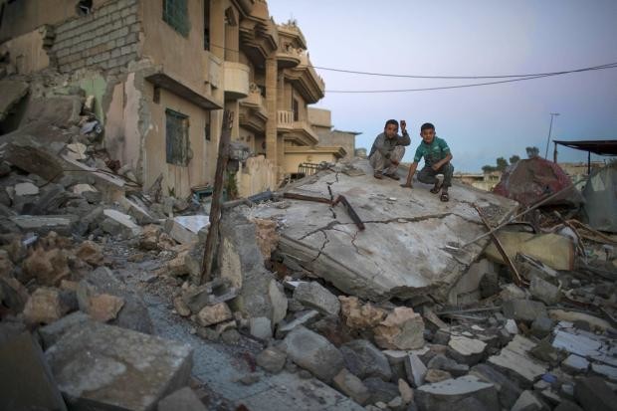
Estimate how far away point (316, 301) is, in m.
3.172
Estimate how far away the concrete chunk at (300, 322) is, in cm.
293.6
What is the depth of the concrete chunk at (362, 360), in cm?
274.6
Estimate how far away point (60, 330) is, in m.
2.166
